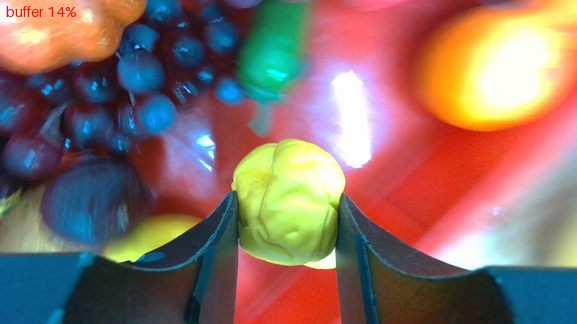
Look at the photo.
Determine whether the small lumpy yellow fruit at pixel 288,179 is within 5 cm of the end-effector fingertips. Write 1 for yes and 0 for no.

1

